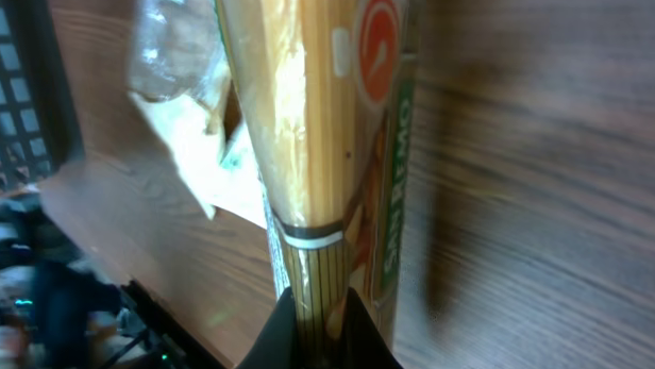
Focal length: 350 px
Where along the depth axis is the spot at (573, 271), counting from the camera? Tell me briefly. The spot at (573, 271) appears at a camera distance of 15 cm.
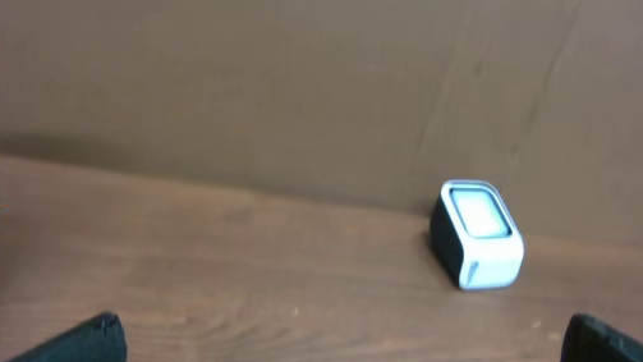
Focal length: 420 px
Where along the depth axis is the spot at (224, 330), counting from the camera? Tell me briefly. The spot at (224, 330) appears at a camera distance of 41 cm.
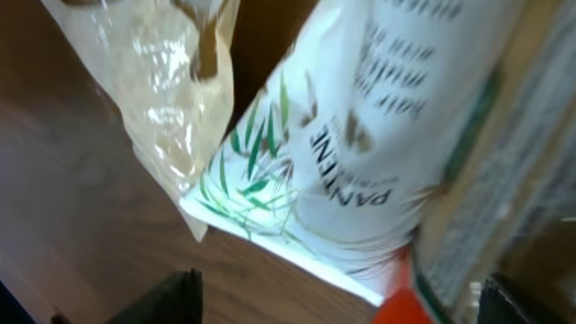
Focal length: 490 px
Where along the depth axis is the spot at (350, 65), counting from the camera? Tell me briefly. The spot at (350, 65) appears at a camera distance of 10 cm.
